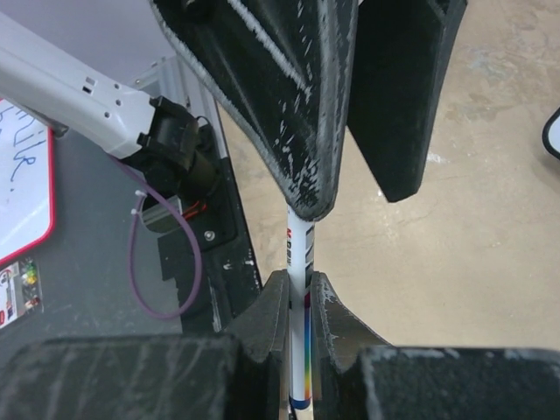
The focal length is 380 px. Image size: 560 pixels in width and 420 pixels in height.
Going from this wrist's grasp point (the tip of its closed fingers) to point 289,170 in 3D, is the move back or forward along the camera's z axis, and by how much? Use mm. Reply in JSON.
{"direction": "back", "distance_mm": 39}

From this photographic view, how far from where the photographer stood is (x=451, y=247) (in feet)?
1.297

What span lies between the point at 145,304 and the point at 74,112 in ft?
0.834

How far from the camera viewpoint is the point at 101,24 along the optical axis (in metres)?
0.614

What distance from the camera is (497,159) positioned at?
412 millimetres

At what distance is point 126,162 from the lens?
1.419 feet

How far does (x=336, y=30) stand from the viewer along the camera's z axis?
0.305 feet

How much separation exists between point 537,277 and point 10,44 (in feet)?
1.710

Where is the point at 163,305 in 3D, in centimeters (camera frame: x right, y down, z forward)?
(-14.9, 12.3, 49.6)

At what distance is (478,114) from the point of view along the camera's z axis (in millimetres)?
441

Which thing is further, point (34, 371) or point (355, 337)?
point (355, 337)

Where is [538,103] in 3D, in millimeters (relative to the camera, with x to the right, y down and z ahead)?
(300, -123, 417)

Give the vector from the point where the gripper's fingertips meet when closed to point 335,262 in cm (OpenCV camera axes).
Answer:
(5.7, 3.3, 29.1)

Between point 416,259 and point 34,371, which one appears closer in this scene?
point 34,371

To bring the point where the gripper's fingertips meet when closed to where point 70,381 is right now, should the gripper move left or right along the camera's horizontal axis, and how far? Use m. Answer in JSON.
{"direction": "left", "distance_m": 0.027}

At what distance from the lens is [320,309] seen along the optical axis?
0.101m

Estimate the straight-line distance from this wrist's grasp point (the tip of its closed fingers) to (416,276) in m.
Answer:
0.289

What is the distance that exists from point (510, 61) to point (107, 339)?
21.64 inches

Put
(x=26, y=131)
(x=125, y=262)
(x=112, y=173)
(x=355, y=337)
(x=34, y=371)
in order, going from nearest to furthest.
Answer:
(x=34, y=371)
(x=355, y=337)
(x=125, y=262)
(x=112, y=173)
(x=26, y=131)

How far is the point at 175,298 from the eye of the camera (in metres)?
0.493

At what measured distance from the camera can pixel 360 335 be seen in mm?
82

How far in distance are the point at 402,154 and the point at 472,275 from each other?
0.300m

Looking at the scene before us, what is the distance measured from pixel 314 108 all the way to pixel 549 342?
0.364m

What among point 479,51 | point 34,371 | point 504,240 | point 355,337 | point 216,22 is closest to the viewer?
point 34,371

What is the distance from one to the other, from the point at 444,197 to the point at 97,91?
37.9 cm

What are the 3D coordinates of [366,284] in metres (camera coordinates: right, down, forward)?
(0.096, 0.083, 0.415)

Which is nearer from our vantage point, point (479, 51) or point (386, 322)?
point (386, 322)
